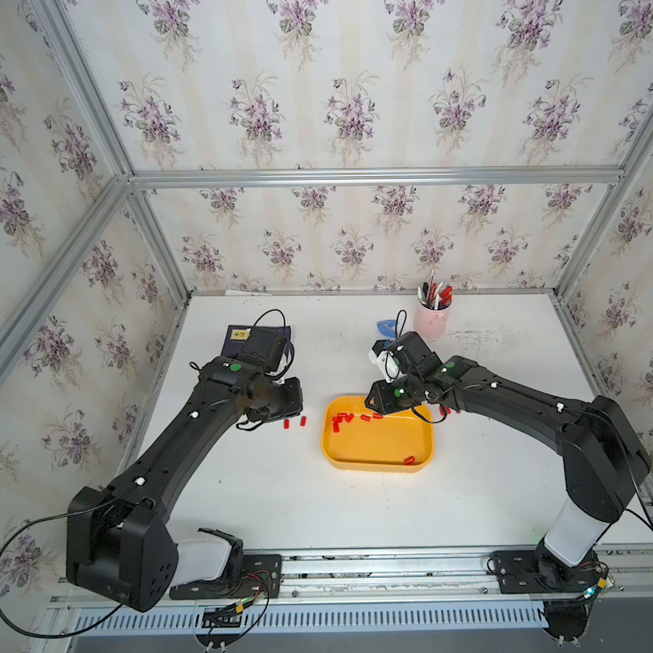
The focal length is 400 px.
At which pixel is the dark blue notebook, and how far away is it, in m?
(236, 335), 1.096 m
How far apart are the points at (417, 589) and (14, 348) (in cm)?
79.6
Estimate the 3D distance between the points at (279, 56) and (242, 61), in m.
0.077
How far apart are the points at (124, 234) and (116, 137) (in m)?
0.226
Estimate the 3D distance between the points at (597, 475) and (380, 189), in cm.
81.0
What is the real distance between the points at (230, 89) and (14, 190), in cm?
44.3
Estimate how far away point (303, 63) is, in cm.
81.0
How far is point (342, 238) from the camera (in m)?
1.136
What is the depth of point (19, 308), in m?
0.661
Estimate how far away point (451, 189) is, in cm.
102.9
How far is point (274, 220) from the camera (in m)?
1.081
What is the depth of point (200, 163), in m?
0.953
